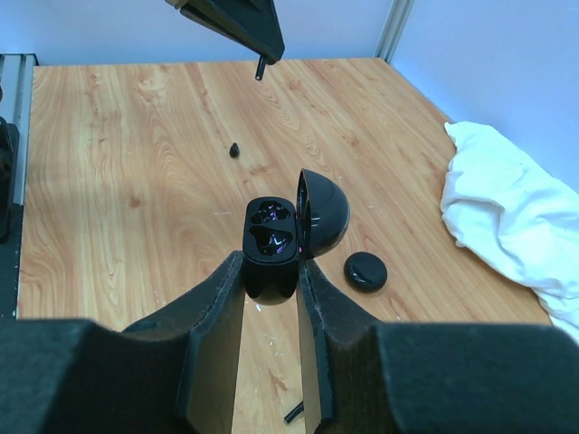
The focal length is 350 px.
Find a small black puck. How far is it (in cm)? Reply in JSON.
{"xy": [365, 268], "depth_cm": 38.9}
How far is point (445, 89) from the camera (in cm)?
72.4
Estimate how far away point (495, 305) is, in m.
0.409
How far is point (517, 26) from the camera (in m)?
0.573
